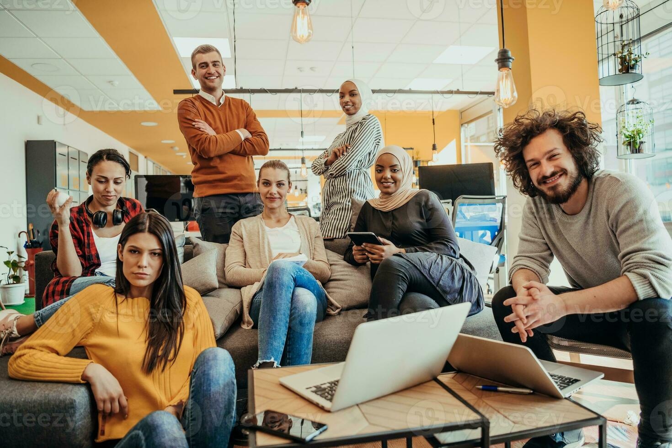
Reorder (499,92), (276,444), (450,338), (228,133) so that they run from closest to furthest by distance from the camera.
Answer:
(276,444), (450,338), (228,133), (499,92)

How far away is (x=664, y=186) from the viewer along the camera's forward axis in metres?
4.45

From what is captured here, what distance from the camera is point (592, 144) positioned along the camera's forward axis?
1.56 m

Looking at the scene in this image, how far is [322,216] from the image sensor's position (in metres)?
2.82

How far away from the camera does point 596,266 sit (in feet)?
5.05

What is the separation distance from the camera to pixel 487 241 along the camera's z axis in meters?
3.74

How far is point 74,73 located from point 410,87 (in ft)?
15.8

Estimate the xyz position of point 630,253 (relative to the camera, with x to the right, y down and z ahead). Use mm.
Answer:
(917, 90, 1371)

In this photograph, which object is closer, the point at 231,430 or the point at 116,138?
the point at 231,430

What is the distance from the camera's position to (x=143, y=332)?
1266 mm

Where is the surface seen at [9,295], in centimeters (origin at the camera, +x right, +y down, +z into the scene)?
(-373, 82, 504)

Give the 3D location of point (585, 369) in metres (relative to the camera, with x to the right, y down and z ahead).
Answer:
(0.65, 0.38, 1.15)

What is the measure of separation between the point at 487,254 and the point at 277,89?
14.3ft

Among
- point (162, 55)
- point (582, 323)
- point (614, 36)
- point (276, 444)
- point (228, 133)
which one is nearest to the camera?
point (276, 444)

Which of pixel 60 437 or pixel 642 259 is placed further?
pixel 642 259

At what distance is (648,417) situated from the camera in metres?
1.22

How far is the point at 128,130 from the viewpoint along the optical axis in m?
8.95

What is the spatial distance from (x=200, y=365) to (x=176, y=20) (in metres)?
4.28

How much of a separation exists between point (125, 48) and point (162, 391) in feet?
15.7

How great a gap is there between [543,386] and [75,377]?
1143mm

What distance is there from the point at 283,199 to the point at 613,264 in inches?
58.2

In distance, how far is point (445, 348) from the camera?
1028 mm

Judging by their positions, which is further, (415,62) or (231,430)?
(415,62)
